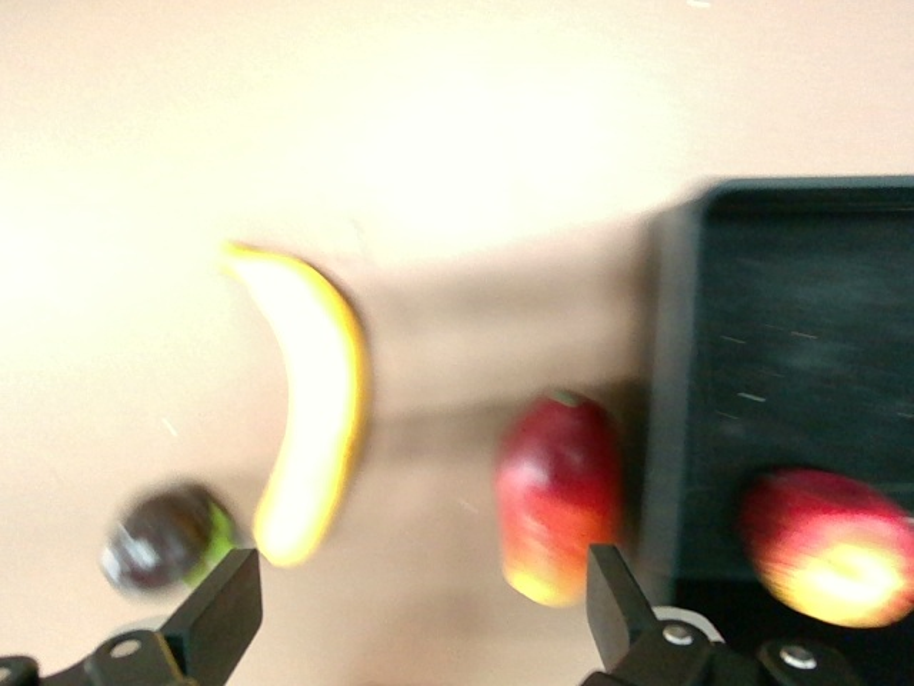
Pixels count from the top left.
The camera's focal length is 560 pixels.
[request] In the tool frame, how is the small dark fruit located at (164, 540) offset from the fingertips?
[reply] 0.158 m to the left, then 0.059 m down, then 0.141 m forward
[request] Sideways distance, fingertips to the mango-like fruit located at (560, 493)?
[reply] 0.059 m to the right
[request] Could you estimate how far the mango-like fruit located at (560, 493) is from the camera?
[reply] 0.274 m
